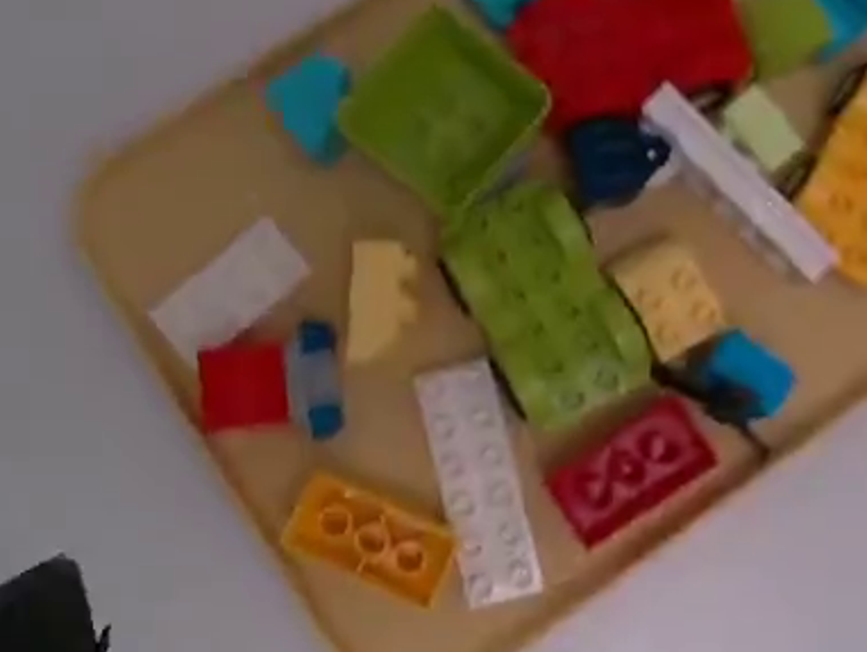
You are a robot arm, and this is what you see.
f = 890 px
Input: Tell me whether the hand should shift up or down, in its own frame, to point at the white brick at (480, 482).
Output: down
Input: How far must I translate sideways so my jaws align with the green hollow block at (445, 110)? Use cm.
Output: left 3.1
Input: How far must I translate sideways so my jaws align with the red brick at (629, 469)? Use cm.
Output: right 4.3
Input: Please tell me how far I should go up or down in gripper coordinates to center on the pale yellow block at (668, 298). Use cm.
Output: down 9.3
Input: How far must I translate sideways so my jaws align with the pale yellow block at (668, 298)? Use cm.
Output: right 6.0
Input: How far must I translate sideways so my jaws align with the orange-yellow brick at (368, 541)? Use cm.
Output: left 6.1
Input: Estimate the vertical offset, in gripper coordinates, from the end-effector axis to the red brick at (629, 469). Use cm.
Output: down 15.1
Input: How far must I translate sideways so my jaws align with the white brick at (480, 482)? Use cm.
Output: left 1.7
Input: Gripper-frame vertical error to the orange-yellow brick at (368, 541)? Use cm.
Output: down 17.3
